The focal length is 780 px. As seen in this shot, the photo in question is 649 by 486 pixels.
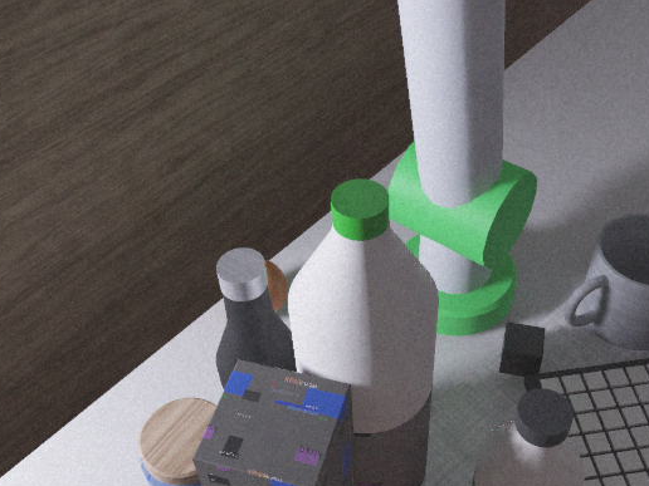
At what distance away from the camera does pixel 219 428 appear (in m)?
0.421

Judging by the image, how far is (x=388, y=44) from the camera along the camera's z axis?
1.024 metres

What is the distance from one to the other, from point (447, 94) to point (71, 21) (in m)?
0.331

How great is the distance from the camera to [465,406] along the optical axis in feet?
2.174

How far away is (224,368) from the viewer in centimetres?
52.9

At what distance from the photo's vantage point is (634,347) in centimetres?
68.9

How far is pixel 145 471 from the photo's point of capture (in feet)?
1.795

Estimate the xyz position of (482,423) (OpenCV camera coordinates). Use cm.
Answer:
(13.3, 15.3, 65.0)

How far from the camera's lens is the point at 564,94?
38.23 inches

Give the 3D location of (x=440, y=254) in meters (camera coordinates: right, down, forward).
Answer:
(0.102, 0.010, 0.678)

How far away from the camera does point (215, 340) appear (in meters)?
0.730
